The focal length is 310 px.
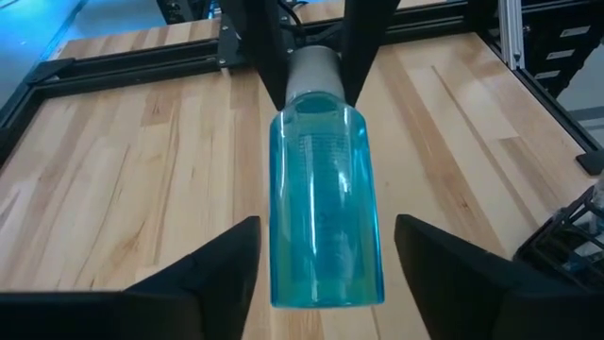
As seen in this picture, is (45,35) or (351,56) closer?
(351,56)

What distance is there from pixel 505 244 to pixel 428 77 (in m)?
0.258

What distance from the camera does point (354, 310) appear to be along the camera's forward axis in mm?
264

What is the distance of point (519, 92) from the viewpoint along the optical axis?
0.406 m

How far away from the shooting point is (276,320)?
0.868 ft

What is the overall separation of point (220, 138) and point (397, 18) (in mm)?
366

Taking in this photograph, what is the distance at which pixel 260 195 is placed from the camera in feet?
1.135

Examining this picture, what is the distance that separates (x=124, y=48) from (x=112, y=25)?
2.545 metres

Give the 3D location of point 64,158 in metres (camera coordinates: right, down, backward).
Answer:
(-0.328, -0.020, -0.414)

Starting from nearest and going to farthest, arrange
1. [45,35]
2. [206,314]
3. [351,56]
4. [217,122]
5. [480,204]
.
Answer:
[206,314] < [351,56] < [480,204] < [217,122] < [45,35]

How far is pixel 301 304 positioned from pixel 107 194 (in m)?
0.368

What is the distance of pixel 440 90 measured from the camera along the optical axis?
423 mm

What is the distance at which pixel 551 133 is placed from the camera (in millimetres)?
359

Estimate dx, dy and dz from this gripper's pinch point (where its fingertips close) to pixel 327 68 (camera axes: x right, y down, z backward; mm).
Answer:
(-2, -57, -1)

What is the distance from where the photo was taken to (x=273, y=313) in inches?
10.57

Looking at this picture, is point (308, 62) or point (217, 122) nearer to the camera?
point (308, 62)

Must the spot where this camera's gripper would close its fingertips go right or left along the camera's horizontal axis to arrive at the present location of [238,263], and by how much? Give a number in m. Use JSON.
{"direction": "left", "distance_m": 0.027}

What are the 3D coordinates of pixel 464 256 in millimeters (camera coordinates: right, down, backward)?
(38, 20, -73)

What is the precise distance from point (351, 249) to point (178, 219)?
0.957ft

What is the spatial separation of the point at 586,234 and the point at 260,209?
11.07 inches

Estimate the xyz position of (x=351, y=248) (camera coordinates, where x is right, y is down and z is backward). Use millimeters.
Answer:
(14, 22, -90)

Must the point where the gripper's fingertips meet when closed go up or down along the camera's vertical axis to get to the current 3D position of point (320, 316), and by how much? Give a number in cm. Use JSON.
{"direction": "down", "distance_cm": 10.5}

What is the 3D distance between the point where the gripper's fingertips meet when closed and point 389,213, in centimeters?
22.2

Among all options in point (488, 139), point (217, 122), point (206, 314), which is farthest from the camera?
point (217, 122)

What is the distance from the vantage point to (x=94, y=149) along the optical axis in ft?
1.373

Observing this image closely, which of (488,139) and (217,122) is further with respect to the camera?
(217,122)

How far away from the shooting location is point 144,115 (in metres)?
0.453
